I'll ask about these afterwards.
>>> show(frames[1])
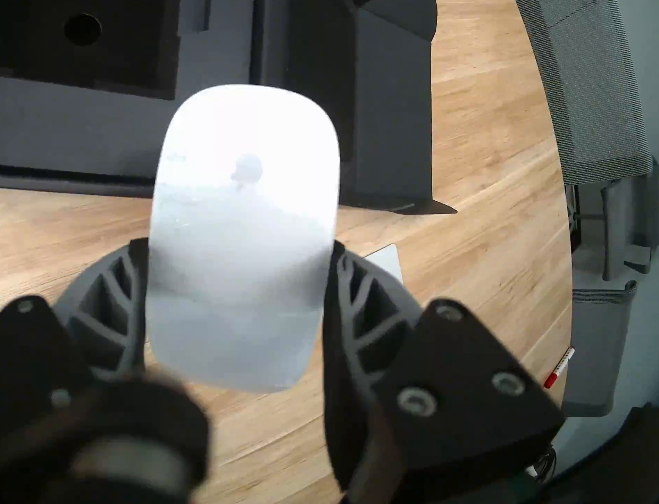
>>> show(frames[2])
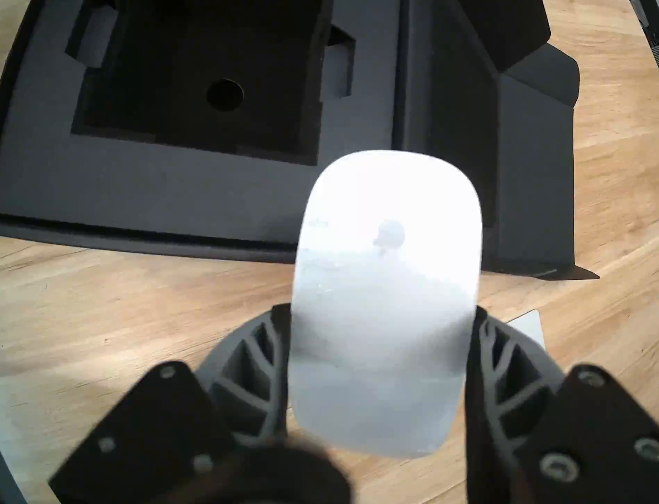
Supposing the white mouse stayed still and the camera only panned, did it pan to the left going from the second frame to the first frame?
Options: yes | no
no
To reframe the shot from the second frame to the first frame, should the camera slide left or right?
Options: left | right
right
